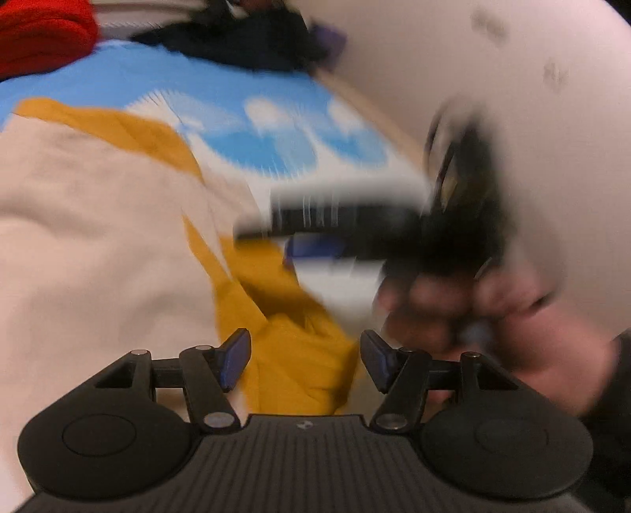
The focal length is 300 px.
**Question:** What's the distance from my viewpoint to the spot at (x=285, y=501)? Use centimeters. Format: JSON
**Answer:** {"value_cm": 3.8}

**Question:** I want to know how far the spot at (x=314, y=77) is from the camera. Use centimeters. Format: JSON
**Answer:** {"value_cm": 97.7}

**Question:** Of the two, the spot at (x=538, y=246) and the spot at (x=59, y=241), which is closest to the camera? Format: JSON
**Answer:** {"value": "spot at (x=59, y=241)"}

**Question:** does the spot at (x=451, y=62) sit closer to the lens than the spot at (x=308, y=171) does
Format: JSON
**Answer:** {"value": false}

